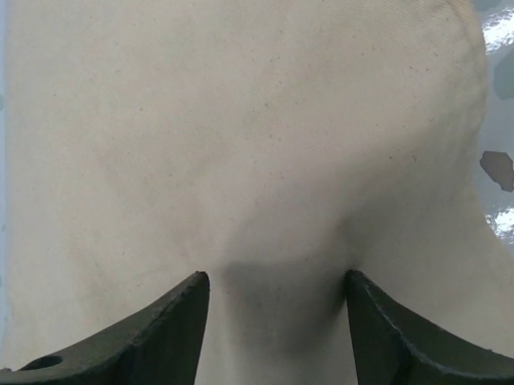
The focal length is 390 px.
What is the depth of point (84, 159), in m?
0.167
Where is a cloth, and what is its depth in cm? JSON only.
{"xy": [265, 129], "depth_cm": 14.1}
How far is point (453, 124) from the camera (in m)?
0.126
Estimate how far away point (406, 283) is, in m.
0.158
